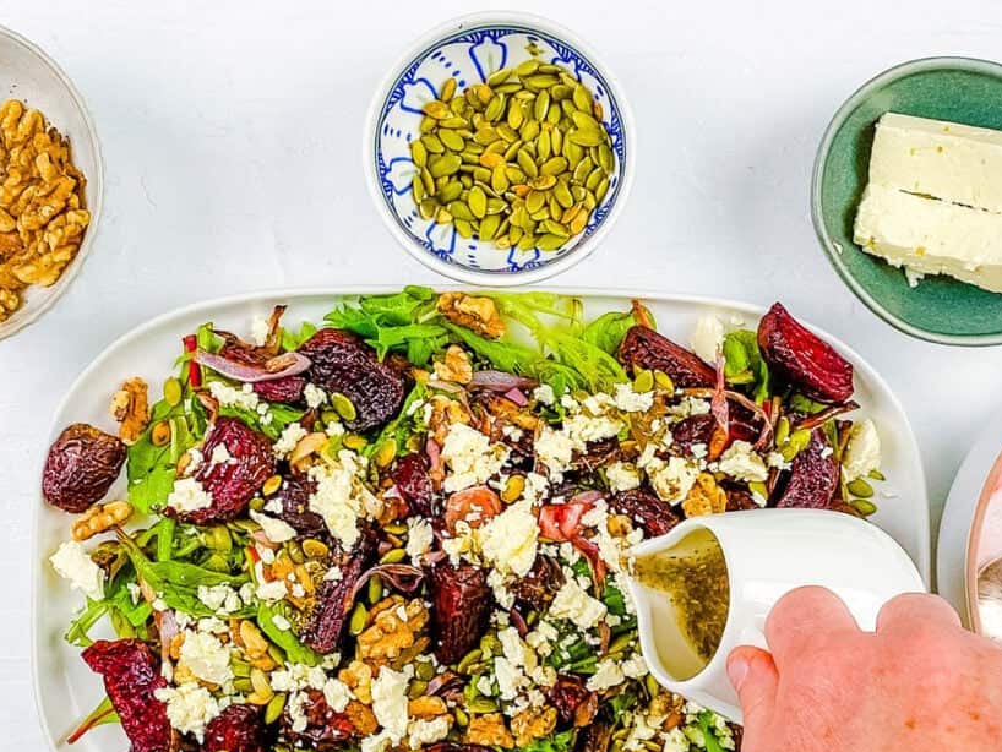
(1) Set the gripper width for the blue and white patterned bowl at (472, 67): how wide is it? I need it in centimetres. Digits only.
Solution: 10.9
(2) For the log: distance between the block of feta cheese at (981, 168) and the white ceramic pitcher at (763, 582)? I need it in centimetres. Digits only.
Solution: 23.6
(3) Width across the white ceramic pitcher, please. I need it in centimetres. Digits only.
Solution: 6.9
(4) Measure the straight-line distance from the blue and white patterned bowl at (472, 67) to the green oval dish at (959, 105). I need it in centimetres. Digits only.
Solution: 20.3
